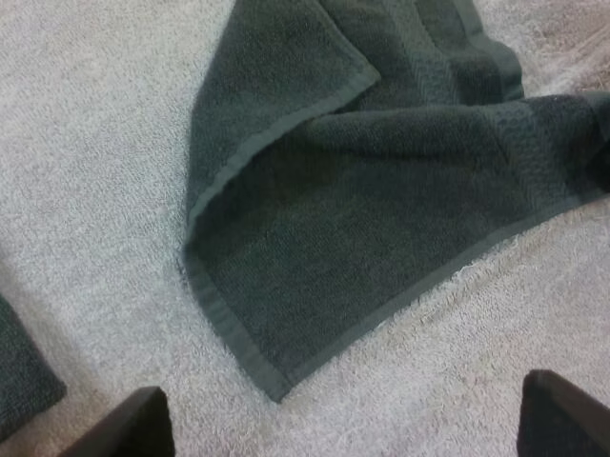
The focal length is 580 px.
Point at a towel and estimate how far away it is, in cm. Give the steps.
Position in the image: (372, 148)
Opposite edges: (186, 247), (503, 46)
Size in pixels = √((503 − 186)² + (247 − 46)²) = 375 px
Physical size ≈ 21.6 cm
Distance from the camera = focal length × physical size / size in pixels = 580 × 21.6 / 375 = 33.4 cm
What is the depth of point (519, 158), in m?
0.315
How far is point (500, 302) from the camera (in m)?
0.314
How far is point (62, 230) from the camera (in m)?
0.294
